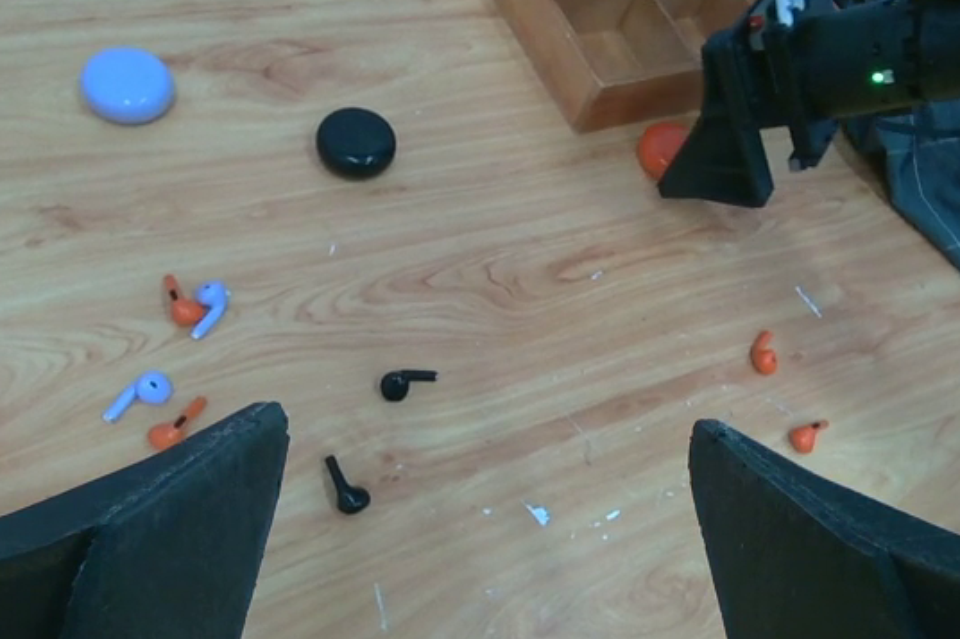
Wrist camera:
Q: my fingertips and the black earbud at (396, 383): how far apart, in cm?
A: About 23.1 cm from the black earbud at (396, 383).
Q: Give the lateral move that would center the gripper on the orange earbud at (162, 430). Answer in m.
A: 0.157 m to the left or so.
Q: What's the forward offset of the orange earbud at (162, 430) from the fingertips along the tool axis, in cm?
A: Around 9.6 cm to go.
